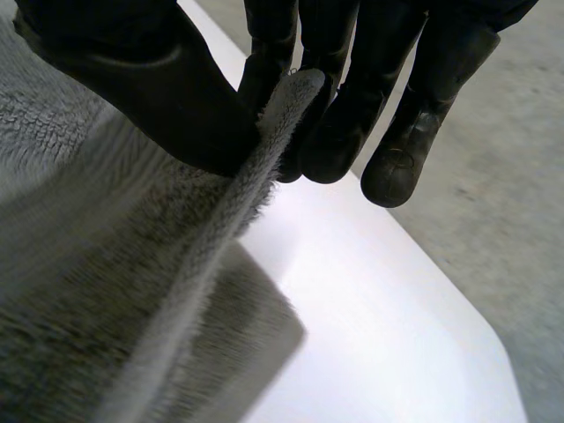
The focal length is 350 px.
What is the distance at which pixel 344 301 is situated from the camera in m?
0.306

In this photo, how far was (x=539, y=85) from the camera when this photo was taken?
1.518 ft

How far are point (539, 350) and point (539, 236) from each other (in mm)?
199

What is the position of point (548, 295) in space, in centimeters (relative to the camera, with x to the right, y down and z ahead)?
(41.9, 13.5, 53.3)

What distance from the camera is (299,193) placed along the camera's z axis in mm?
402

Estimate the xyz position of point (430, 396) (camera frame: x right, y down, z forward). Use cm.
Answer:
(13.3, 16.5, 30.2)

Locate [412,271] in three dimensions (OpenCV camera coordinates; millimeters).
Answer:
(185, 87, 479)

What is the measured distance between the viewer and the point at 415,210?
57.4cm

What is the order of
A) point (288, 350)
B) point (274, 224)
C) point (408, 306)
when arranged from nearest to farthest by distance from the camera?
point (288, 350) < point (274, 224) < point (408, 306)

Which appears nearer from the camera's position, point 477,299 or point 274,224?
point 274,224

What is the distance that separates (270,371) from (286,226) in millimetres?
153

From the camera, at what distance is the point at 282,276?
0.273m

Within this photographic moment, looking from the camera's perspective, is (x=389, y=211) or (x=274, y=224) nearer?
(x=274, y=224)

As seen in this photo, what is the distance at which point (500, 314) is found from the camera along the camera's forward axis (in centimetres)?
57.0

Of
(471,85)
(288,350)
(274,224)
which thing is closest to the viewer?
(288,350)

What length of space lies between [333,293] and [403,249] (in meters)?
0.251

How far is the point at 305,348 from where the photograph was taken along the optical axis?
23.3 centimetres

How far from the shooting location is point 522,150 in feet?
1.612

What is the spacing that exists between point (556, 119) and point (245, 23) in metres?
0.492

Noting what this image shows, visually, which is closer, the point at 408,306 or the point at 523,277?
the point at 408,306

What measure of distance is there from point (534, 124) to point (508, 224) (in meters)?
0.149

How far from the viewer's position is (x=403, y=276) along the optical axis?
1.450 feet

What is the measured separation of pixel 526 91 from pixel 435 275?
29.1cm
